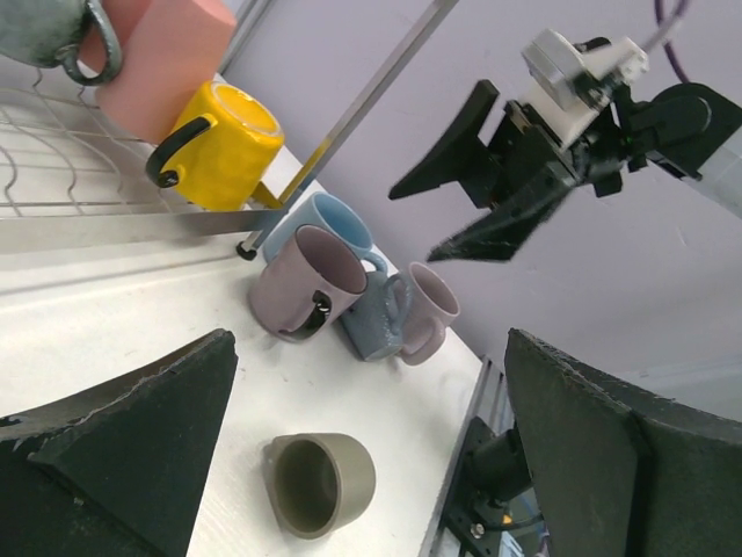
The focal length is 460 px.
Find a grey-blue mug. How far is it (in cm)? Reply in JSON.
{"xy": [372, 322], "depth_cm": 50.0}
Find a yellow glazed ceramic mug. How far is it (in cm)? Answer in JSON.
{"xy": [220, 147], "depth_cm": 37.6}
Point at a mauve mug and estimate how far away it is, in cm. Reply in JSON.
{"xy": [434, 312], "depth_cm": 54.0}
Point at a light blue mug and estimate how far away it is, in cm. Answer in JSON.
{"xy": [307, 211], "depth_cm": 49.3}
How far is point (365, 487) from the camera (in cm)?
31.2
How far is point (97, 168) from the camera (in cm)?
41.9
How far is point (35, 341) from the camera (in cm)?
27.8
